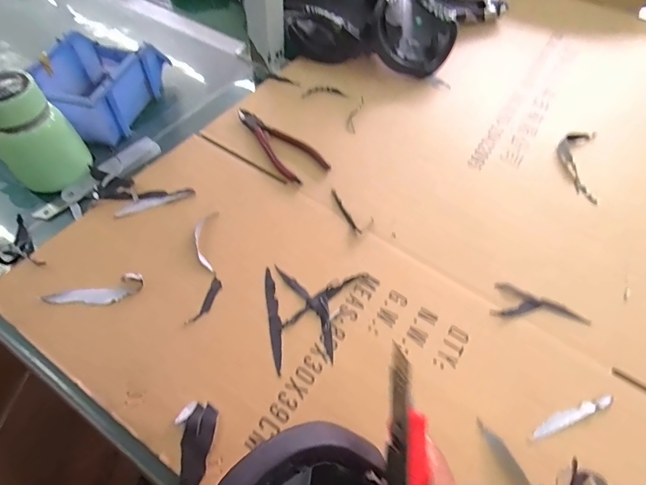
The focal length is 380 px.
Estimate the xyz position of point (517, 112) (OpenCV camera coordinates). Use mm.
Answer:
(297, -199, 587)

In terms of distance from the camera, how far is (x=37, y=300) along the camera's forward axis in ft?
1.236

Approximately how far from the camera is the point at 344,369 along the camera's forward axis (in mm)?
359

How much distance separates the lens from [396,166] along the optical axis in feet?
1.655

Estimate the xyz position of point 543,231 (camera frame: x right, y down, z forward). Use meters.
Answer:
(0.265, -0.014, 0.464)

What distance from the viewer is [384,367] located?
36.2cm

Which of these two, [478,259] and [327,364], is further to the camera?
[478,259]

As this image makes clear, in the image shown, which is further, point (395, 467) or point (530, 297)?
point (530, 297)

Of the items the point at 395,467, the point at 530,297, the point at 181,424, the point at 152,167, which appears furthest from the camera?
the point at 152,167

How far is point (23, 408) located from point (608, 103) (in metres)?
1.040

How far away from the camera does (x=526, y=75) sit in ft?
2.136

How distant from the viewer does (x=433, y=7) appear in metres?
0.624

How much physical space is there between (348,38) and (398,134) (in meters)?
0.194

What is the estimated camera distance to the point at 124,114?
511mm

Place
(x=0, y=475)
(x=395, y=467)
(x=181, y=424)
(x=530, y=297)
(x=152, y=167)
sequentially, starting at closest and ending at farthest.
(x=395, y=467) < (x=181, y=424) < (x=530, y=297) < (x=152, y=167) < (x=0, y=475)

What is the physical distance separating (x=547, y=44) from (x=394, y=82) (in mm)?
343

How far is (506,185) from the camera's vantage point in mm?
501

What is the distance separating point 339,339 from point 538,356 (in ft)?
0.639

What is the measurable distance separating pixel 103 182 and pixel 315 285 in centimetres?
28.8

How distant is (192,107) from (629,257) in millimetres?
610

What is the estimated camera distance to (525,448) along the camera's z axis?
0.329m

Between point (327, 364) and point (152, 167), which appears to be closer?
point (327, 364)

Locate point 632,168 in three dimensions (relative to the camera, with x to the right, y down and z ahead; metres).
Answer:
(0.431, -0.103, 0.536)
